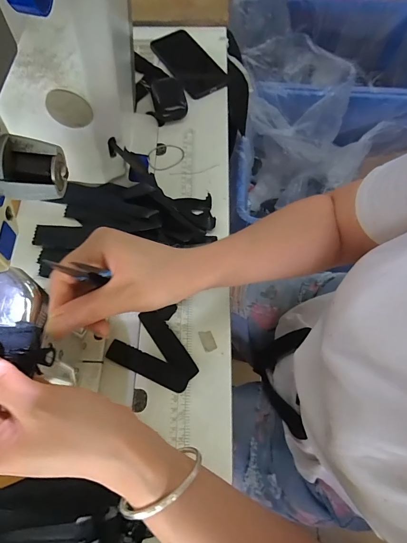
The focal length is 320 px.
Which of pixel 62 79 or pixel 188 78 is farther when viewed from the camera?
pixel 188 78

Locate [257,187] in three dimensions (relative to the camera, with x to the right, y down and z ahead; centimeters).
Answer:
(15.7, -24.2, 91.4)

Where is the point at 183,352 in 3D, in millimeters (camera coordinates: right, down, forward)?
(-25, 99, 390)

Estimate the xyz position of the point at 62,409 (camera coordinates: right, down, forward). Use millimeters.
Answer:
(-83, 81, 186)

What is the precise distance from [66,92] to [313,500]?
61.2 cm

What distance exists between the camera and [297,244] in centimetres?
34.3

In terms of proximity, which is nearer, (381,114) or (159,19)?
(159,19)

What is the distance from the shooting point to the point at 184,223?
0.429 meters

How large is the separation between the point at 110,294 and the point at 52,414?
0.080 m

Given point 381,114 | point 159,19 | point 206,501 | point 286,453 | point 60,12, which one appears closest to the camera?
point 206,501

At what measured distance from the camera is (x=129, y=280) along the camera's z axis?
0.229 meters

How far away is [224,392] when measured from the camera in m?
0.373

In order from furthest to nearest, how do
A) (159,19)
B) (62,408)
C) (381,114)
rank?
(381,114), (159,19), (62,408)

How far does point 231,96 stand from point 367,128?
0.497m

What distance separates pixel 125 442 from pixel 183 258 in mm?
134

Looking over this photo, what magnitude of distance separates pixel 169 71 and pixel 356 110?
0.537 metres

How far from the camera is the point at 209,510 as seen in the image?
0.728 ft

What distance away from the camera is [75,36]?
0.272 metres

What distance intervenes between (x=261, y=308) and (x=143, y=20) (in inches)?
24.33

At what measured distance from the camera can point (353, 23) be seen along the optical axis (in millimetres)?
1001

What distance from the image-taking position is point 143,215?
43.3 cm

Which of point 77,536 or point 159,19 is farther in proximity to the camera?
point 159,19

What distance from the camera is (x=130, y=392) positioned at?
1.227 ft
